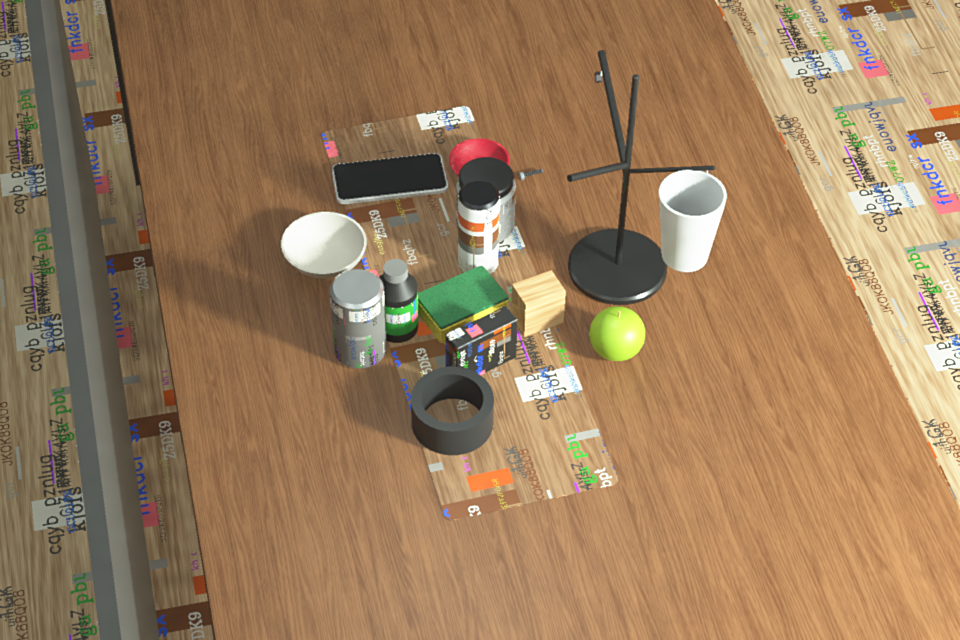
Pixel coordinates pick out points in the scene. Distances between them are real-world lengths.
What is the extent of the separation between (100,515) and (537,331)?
744 mm

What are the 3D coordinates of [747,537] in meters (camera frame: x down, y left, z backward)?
(0.257, -0.316, -2.286)

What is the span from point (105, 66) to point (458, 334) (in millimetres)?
1687

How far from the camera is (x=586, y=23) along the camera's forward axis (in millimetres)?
2896

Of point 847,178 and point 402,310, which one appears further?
point 847,178

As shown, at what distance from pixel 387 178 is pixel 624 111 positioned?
36.7cm

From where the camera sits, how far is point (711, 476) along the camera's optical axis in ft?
7.69

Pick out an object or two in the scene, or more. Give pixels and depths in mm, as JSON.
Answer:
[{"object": "bottle", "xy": [399, 302], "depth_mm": 2418}, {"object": "block", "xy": [538, 303], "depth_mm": 2449}]

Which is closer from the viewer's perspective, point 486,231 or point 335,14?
point 486,231

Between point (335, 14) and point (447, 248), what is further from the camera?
point (335, 14)

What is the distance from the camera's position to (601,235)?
101.91 inches

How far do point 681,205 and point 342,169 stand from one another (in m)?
0.52

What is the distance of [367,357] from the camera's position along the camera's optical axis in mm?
2430

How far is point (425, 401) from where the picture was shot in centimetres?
238.9

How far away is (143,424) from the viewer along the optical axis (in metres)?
3.24

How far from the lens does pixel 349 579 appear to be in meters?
2.24

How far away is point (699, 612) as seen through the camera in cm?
221.6

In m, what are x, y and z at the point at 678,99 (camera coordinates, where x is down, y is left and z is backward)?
(-0.318, -0.286, -2.788)
